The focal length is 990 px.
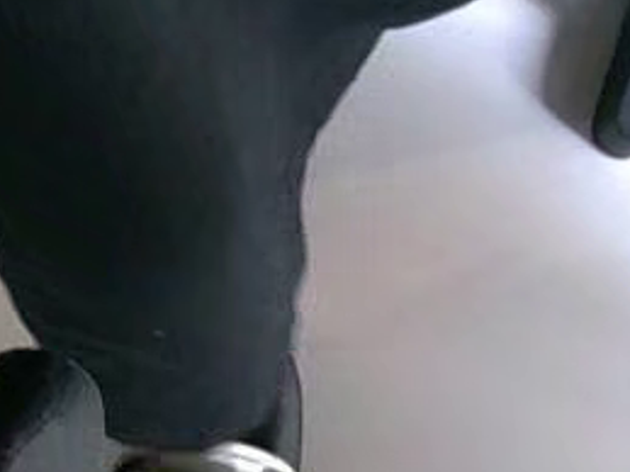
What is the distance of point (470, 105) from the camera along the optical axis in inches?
23.86

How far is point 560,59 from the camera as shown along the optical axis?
606 mm

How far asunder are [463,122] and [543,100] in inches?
1.95

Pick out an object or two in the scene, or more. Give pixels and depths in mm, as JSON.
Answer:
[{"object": "white tiled floor", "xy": [482, 339], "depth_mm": 608}]

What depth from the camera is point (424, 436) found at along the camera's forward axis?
607 millimetres

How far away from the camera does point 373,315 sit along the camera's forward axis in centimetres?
60.4

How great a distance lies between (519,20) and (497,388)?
0.223 metres

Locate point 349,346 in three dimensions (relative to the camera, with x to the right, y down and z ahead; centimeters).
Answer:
(2.1, 6.9, 60.4)

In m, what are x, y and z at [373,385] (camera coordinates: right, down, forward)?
(0.036, 0.093, 0.605)

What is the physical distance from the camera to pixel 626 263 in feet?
2.009

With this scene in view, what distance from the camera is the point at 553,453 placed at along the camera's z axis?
0.610m

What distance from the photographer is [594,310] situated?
612 mm

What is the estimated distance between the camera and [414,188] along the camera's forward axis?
0.605 metres
